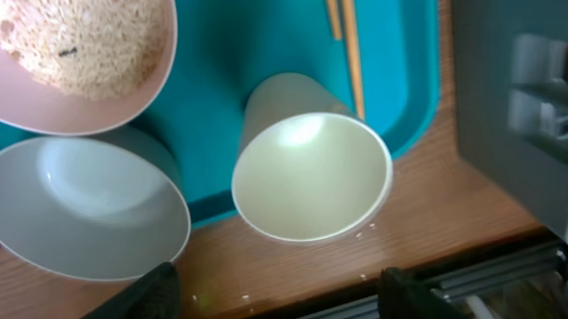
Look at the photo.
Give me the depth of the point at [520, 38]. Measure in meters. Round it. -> 0.16 m.
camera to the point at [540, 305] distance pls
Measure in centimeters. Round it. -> 36 cm.
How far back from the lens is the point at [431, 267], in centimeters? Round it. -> 34 cm.
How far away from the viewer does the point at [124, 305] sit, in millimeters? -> 65 mm.
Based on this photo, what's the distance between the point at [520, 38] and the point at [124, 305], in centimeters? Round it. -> 20 cm.
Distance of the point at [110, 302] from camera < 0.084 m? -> Yes.
